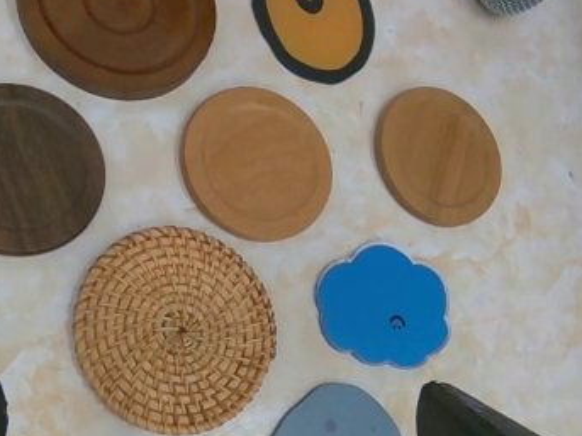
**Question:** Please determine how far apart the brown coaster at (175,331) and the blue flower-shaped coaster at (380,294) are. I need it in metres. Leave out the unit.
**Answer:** 0.128

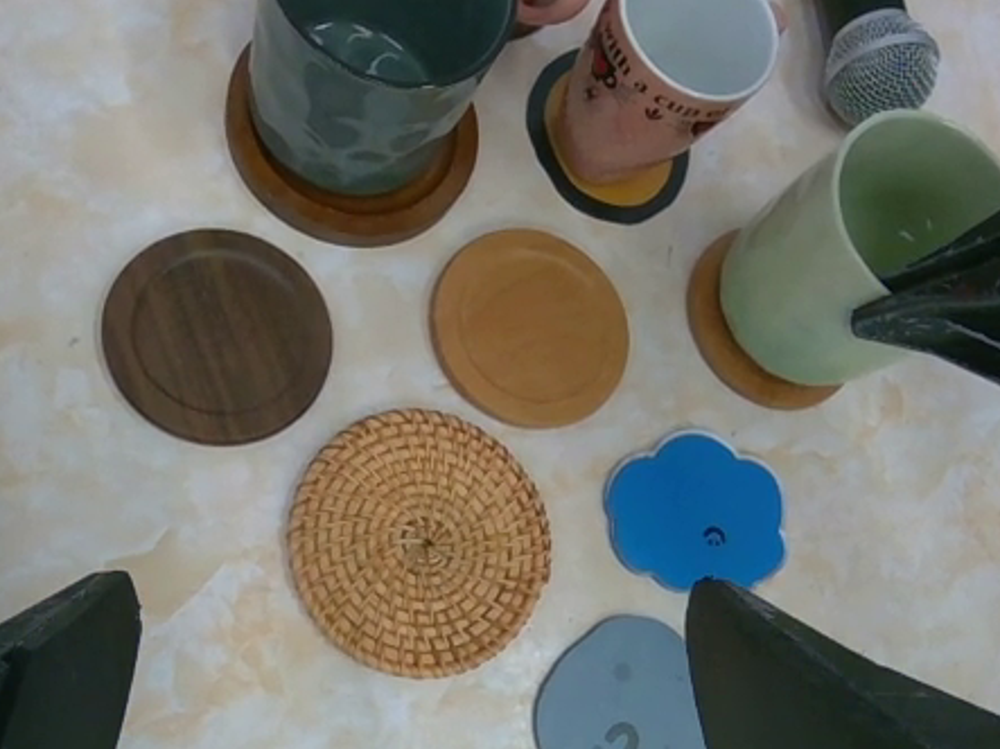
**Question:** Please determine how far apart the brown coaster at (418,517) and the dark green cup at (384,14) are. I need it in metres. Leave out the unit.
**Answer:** 0.207

